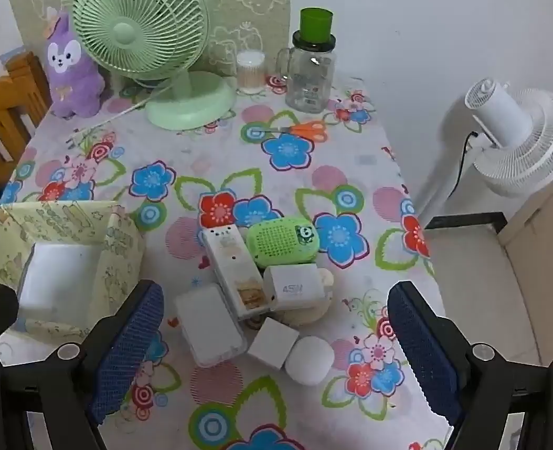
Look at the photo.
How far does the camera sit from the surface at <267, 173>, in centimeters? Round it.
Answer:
48 centimeters or so.
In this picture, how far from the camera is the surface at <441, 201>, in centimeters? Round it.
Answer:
82 centimeters, roughly.
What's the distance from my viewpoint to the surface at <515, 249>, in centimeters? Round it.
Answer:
The surface at <515, 249> sits about 116 centimeters away.
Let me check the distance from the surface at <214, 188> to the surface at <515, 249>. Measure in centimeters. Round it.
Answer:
Just about 137 centimeters.
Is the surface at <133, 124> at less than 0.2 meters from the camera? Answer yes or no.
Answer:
No
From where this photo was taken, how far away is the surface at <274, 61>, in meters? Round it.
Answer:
It's roughly 0.62 meters from the lens.
